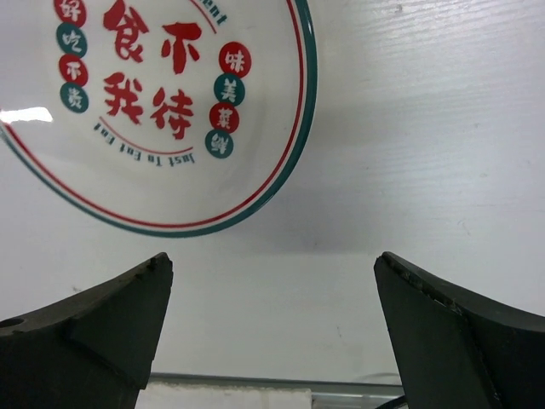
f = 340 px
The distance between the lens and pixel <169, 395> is 35.7 cm.
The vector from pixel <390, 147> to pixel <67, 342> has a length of 18.0 cm.
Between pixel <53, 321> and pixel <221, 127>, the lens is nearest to pixel <53, 321>.
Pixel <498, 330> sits 6.7 cm from the camera.
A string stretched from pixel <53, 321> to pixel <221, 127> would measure 15.4 cm.
